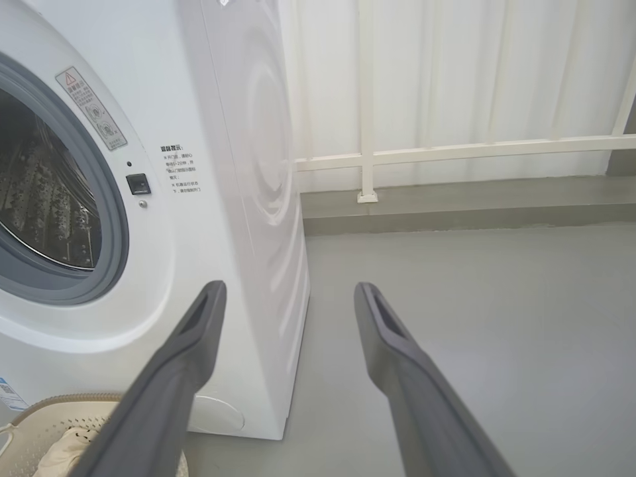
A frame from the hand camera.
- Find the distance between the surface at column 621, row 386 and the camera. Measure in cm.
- Approximately 56.6 centimetres
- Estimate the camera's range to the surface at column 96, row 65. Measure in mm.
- Approximately 257 millimetres
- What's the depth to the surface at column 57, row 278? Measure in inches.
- Approximately 17.4 inches
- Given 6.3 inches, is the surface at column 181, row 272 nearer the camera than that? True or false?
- False
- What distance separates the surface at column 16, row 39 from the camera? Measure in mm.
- Approximately 266 millimetres
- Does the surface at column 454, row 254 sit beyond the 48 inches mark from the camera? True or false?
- False
